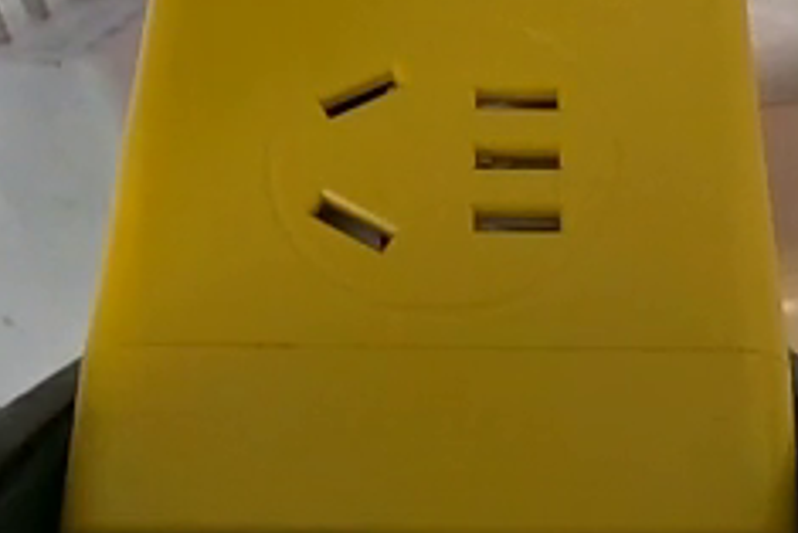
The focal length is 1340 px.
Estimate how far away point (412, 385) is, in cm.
10.6
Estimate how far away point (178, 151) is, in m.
0.118
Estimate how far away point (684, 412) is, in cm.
10.5
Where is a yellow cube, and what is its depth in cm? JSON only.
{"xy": [436, 409], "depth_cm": 10.5}
